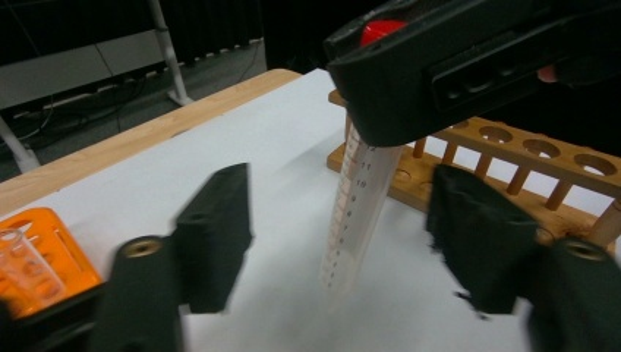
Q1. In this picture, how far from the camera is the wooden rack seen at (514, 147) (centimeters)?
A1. The wooden rack seen at (514, 147) has a depth from the camera of 21.6 centimeters.

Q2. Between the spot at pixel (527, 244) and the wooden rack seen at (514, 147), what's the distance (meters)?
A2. distance from the spot at pixel (527, 244) to the wooden rack seen at (514, 147) is roughly 0.180 meters

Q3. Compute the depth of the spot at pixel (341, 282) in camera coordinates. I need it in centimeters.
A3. The spot at pixel (341, 282) appears at a camera distance of 13.7 centimeters.

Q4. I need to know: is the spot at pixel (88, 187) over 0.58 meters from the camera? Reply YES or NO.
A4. NO

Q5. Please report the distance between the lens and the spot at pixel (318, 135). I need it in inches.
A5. The distance from the camera to the spot at pixel (318, 135) is 15.2 inches.

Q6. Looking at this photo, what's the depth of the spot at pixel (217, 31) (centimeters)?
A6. The distance between the lens and the spot at pixel (217, 31) is 219.0 centimeters.

